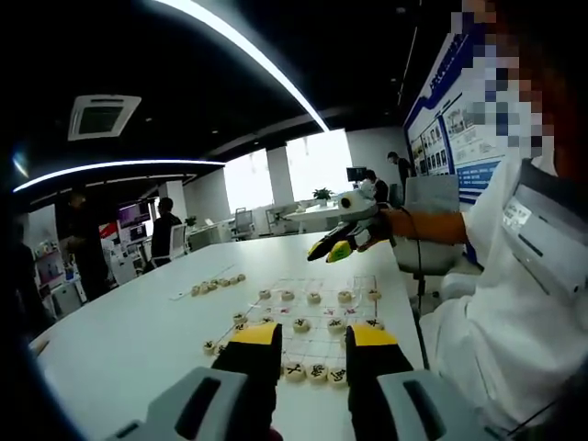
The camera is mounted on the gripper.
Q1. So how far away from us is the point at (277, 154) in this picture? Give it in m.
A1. 5.008

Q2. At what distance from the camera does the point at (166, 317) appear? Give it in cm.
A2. 35.4

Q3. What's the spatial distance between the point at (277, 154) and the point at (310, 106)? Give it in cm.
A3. 239.6

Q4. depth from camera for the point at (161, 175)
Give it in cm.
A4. 443.9

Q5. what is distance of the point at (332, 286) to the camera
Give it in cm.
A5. 42.7

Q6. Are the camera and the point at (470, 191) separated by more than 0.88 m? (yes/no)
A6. yes

